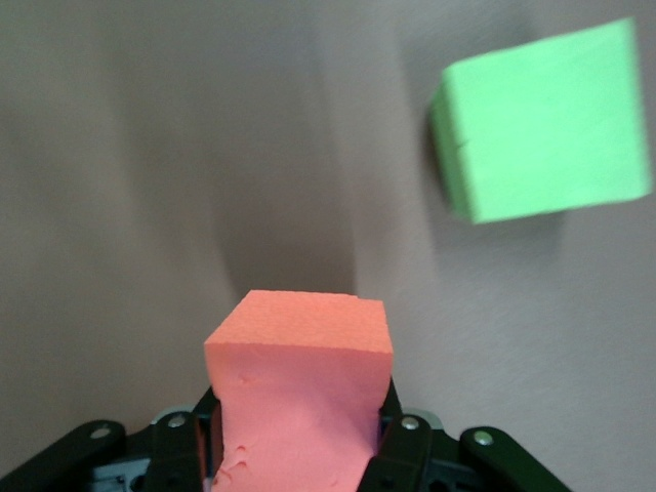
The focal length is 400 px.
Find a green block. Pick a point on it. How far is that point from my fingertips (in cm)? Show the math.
Where the fingertips would meet: pixel (306, 400), depth ≈ 16.4 cm
Green block: pixel (540, 133), depth ≈ 14.0 cm
Forward = object depth − fingertip depth = 14.0 − 16.4 = -2.4 cm
Right of the fingertips ≈ 8.5 cm
Down from the fingertips ≈ -10.4 cm
Straight-line distance = √(forward² + right² + down²) = √((-2.4)² + 8.5² + (-10.4)²) = 13.6 cm
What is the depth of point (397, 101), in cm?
20.2
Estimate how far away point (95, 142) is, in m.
0.229
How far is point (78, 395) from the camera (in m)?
0.259
